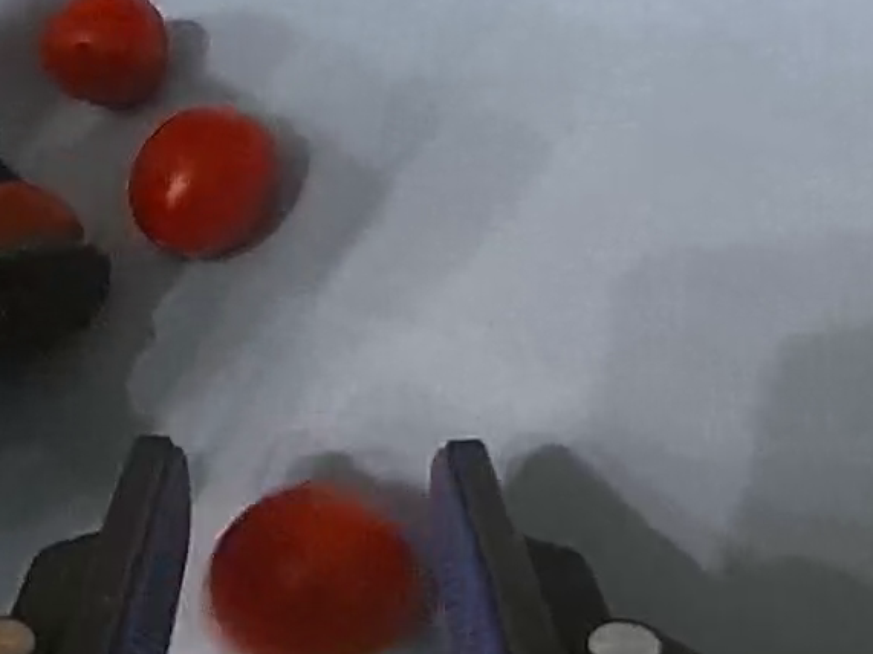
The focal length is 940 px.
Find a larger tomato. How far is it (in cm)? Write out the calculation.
Pixel: (204, 174)
Edge pixels: (203, 107), (203, 257)
Span in the image = 257 - 107 = 150 px
Actual span ≈ 2.8 cm
Distance = focal length · actual span / span in the image = 940 · 2.8 / 150 = 17.5 cm
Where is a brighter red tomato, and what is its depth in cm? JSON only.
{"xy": [314, 581], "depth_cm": 11.4}
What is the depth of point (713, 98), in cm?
16.7
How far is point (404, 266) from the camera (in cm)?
16.6
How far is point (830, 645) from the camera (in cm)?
10.7
